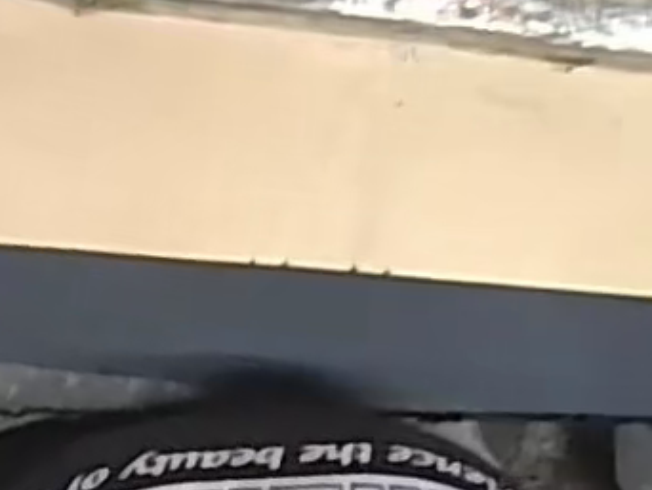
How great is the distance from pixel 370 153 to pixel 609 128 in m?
0.09

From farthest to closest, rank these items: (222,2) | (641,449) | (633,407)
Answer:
1. (641,449)
2. (633,407)
3. (222,2)

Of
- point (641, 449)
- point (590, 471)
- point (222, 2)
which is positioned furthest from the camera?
point (590, 471)

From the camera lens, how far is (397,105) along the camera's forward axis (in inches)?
17.15

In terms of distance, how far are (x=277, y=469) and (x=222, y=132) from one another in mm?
164

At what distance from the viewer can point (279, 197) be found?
43.8 centimetres

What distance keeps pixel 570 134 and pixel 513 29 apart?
0.06 meters

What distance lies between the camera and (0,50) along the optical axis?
0.44 meters

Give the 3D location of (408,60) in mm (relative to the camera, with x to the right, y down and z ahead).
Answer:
(31, -68, 435)

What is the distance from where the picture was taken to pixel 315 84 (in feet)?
1.44

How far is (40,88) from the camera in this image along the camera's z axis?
1.440 ft

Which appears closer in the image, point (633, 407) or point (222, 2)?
point (222, 2)

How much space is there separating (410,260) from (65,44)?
15.3 cm

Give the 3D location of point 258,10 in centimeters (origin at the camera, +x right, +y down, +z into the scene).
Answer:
(-2.4, -8.2, 40.8)

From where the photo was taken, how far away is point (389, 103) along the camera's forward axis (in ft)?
1.43

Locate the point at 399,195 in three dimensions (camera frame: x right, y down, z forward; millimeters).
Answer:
(27, -19, 440)

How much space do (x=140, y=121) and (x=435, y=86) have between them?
0.11m

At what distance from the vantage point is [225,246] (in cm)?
43.5

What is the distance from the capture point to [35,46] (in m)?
0.44

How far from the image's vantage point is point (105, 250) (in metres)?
0.44

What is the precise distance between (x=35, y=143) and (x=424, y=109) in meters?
0.14
